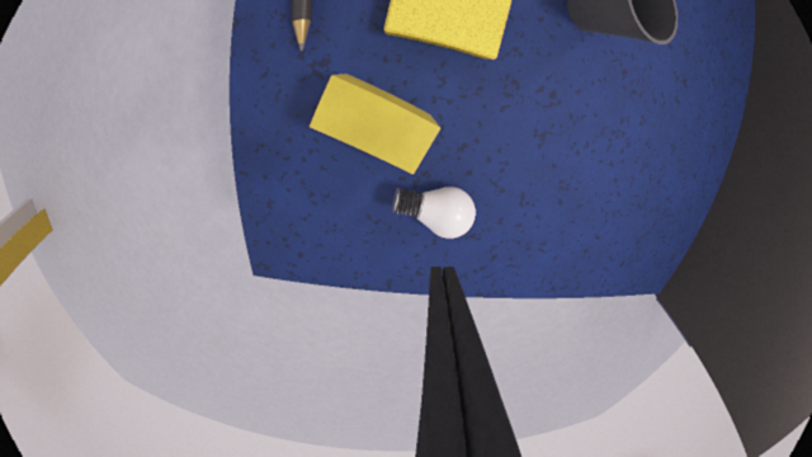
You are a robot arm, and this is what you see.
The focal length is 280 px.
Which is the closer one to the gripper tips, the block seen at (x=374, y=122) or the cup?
block
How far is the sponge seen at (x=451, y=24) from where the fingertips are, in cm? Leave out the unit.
20.1
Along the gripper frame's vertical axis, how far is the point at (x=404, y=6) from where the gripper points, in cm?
up 15.7
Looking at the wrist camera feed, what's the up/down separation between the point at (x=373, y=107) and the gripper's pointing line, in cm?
up 7.0
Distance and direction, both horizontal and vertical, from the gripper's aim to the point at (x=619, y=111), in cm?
right 23.4 and up 9.9
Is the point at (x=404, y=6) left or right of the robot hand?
left
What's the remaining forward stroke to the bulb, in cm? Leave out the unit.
15.6
